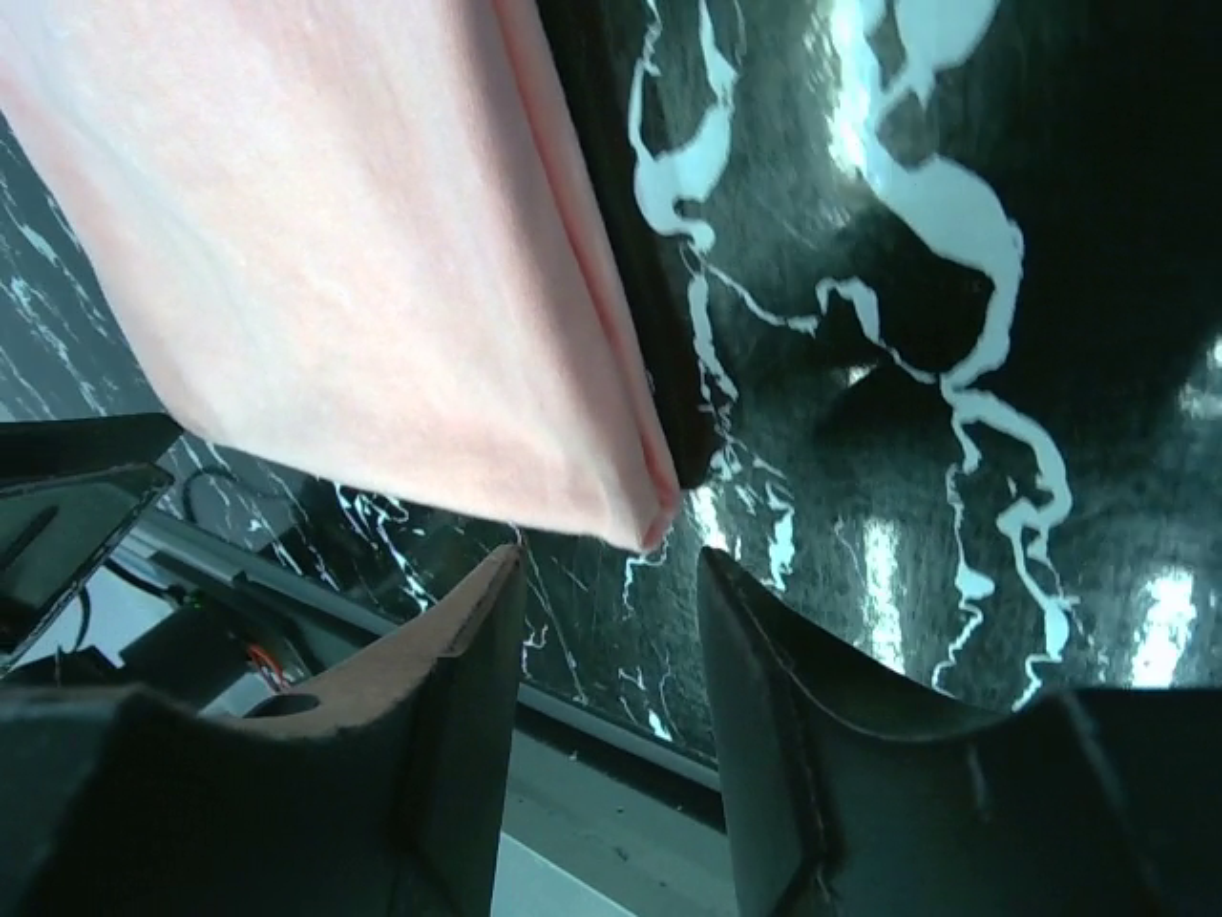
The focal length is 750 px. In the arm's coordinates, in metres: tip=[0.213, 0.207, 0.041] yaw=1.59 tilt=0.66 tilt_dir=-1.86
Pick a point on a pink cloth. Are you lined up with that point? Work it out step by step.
Pink cloth: at (329, 205)
Spot straight below the gripper: (666, 508)
Offset right in the picture ≈ -0.082 m
Offset up in the picture ≈ 0.052 m
Picture right, in the arm's axes = (cos(yaw), sin(yaw)) = (cos(1.59), sin(1.59)) = (-0.019, 1.000)
Picture up, in the arm's axes = (-sin(yaw), cos(yaw)) = (-1.000, -0.019)
Move = offset right × picture right + offset up × picture up = -0.082 × (-0.019, 1.000) + 0.052 × (-1.000, -0.019) = (-0.050, -0.083) m
Goal = tip + move = (0.213, 0.207) + (-0.050, -0.083) = (0.163, 0.124) m
Distance to move = √((-0.050)² + (-0.083)²) = 0.097 m
Lined up (within 0.02 m)? 0.097 ≥ 0.02, so no
